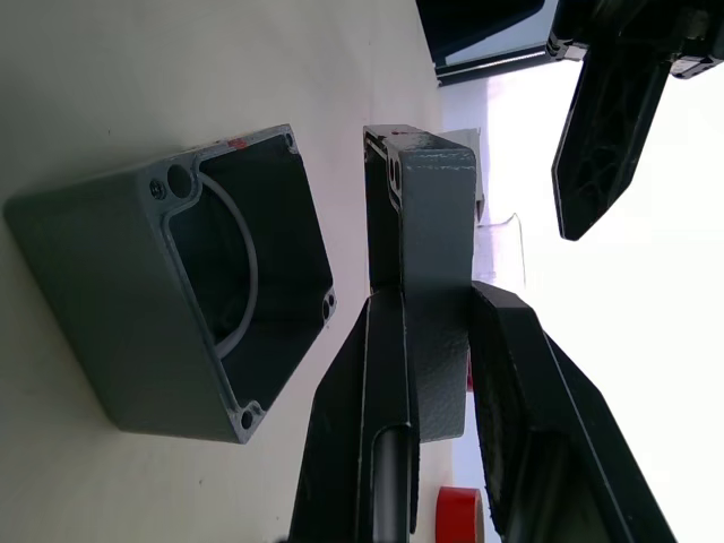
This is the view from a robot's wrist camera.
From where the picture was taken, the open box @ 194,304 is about 10 centimeters away.
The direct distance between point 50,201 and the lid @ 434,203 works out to 8 centimeters.
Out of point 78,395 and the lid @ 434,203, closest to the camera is the lid @ 434,203.
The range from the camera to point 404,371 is 7 centimeters.
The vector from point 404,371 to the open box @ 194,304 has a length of 6 centimeters.
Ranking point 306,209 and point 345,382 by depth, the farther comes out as point 306,209.
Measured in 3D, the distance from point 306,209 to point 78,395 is 9 centimeters.
